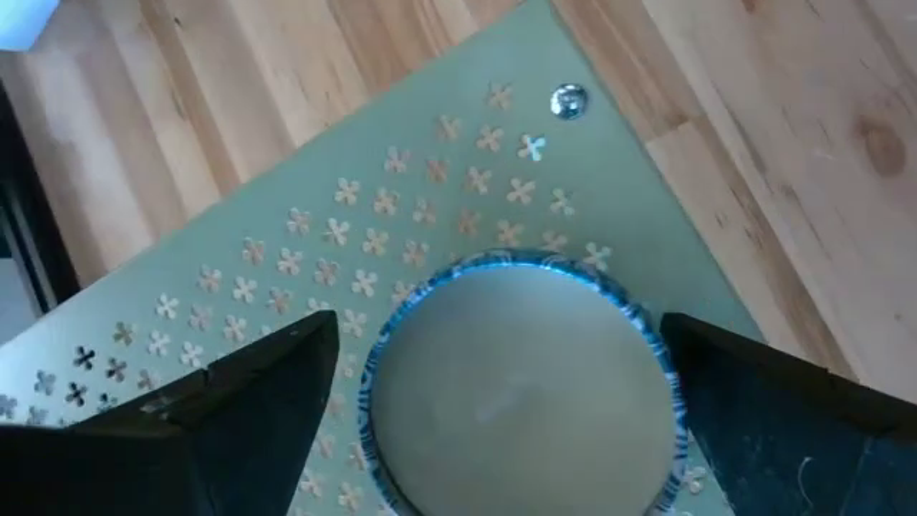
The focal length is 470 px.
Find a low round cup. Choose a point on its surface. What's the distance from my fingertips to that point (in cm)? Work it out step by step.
Where the fingertips would meet: pixel (504, 343), depth ~ 11.0 cm
Low round cup: pixel (517, 380), depth ~ 11.0 cm
Ahead = object depth - fingertip depth = 11.0 - 11.0 = 0.0 cm
Right of the fingertips ~ 0.3 cm
Down from the fingertips ~ 0.9 cm
Total distance = sqrt(ahead**2 + right**2 + down**2) = sqrt(0.0**2 + 0.3**2 + 0.9**2) = 0.9 cm
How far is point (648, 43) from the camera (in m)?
0.26
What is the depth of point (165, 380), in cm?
13.2
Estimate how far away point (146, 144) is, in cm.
31.1
